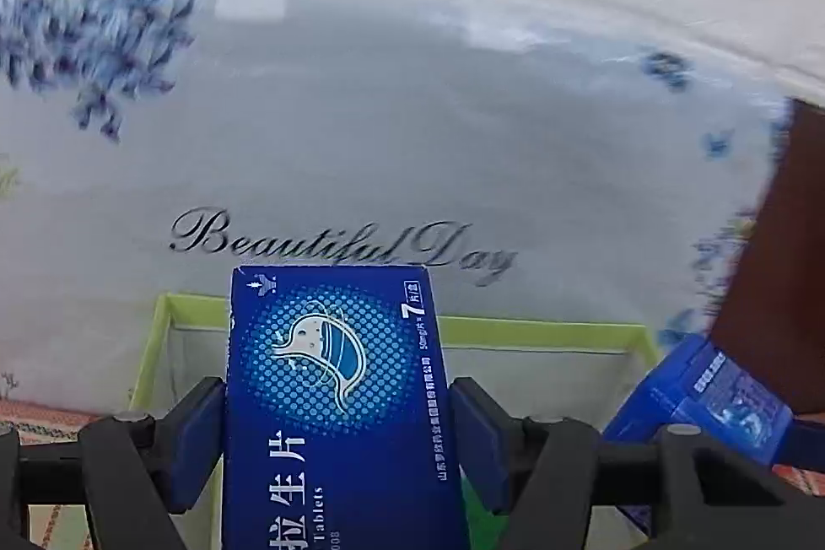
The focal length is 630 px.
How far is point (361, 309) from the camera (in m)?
0.150
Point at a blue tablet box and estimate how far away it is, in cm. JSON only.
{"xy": [339, 441], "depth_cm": 12.9}
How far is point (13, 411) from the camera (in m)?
0.340
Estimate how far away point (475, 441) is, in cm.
11.7
